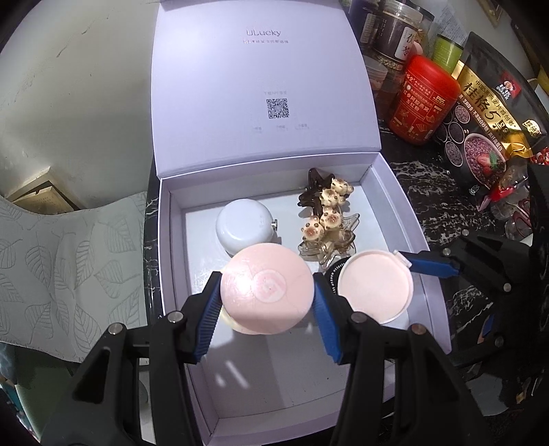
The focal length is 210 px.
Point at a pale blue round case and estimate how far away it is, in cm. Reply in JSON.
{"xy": [244, 226], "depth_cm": 17.0}
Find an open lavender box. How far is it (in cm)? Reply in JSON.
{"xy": [165, 240], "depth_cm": 15.2}
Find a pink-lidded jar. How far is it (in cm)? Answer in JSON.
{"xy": [267, 292], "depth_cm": 10.4}
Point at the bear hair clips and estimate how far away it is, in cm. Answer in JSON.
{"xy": [328, 216], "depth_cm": 17.2}
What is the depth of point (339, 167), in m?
0.209
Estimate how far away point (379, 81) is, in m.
0.205
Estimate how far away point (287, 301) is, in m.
0.103
